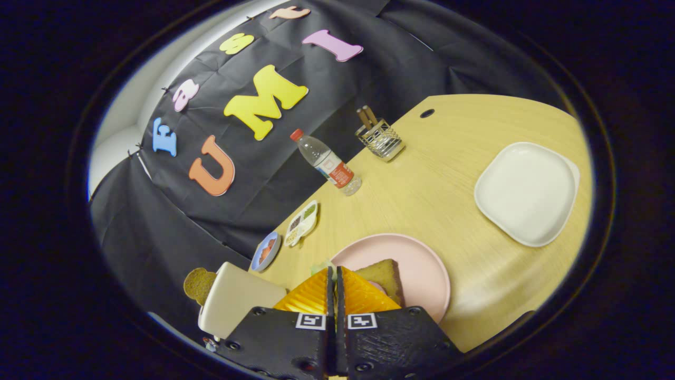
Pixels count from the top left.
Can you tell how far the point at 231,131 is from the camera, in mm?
About 650 millimeters.

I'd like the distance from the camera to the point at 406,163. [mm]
It's roughly 367 millimeters from the lens.

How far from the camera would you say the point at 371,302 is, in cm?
Roughly 8.3 centimeters from the viewpoint.

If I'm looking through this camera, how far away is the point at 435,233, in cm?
20.1 centimeters or so.

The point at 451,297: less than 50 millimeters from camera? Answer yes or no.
No.

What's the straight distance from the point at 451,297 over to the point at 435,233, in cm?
Straight line: 10.7 centimeters.

